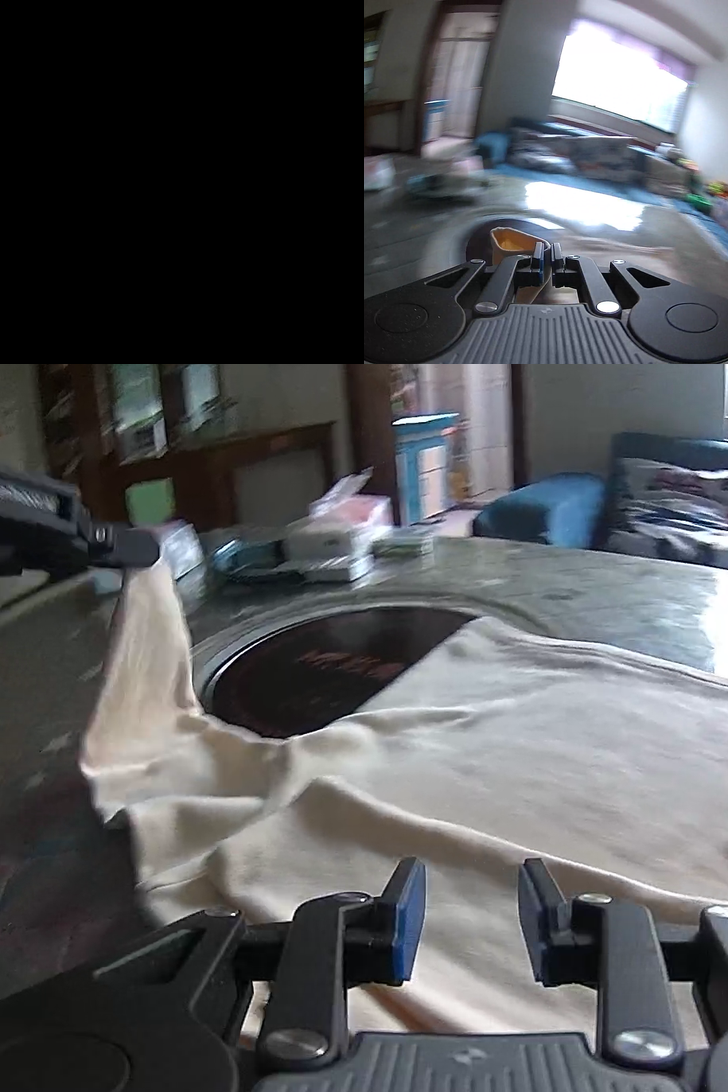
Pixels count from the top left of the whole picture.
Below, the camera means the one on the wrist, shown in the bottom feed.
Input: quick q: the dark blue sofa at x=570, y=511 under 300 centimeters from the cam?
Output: yes
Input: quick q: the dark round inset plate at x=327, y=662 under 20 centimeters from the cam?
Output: no
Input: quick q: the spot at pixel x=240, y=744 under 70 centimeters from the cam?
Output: yes
